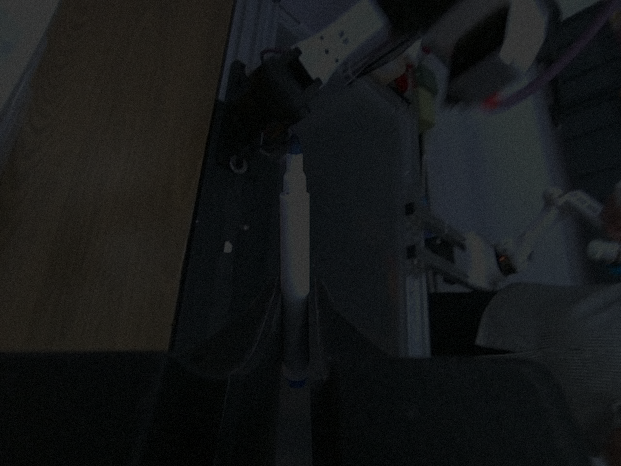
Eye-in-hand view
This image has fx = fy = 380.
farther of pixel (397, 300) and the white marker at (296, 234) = pixel (397, 300)
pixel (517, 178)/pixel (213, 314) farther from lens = pixel (517, 178)
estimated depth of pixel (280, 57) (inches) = 19.4
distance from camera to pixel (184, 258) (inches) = 19.1
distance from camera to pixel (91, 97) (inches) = 17.5
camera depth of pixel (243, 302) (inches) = 20.8
